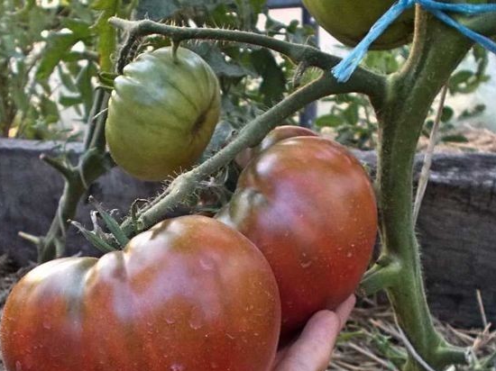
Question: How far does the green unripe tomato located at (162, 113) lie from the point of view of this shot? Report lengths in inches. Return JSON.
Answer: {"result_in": 20.2}

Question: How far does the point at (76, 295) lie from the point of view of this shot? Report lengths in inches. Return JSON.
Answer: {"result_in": 18.6}

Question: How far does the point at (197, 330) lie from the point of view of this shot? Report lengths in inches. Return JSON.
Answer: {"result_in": 18.3}

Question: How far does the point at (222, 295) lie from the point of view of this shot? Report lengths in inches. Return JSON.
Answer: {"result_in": 18.6}

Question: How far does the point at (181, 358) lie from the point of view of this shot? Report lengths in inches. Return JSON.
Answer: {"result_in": 18.2}

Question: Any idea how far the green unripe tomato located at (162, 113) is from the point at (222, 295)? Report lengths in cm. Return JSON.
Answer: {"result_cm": 9.9}

